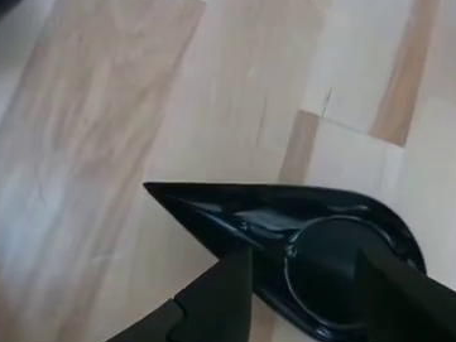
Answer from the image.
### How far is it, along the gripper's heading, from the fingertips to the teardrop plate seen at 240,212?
Roughly 1.7 cm ahead of the tips.

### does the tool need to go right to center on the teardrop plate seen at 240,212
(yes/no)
No.

